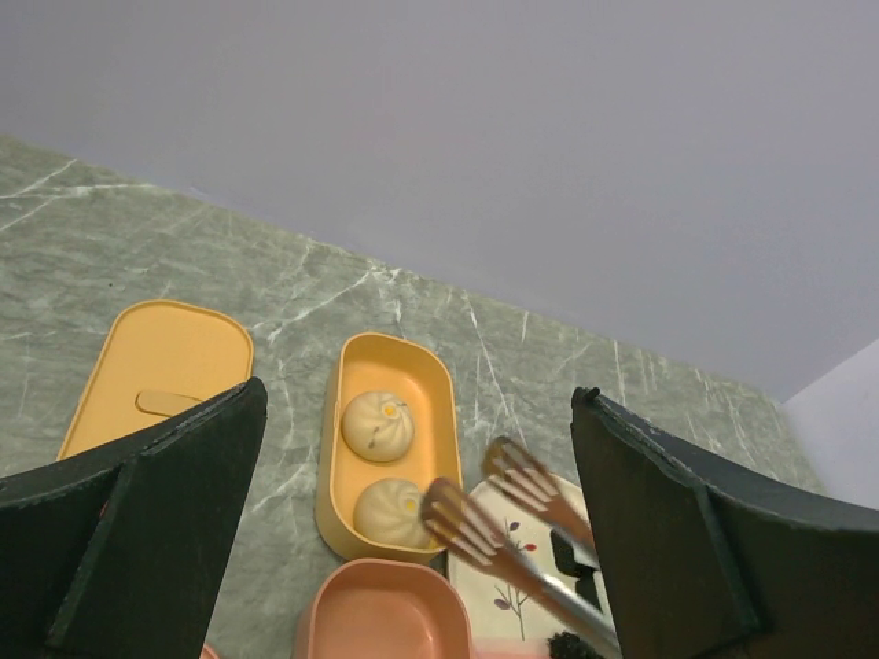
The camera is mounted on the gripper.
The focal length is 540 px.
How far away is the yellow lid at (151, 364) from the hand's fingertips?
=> 317 millimetres
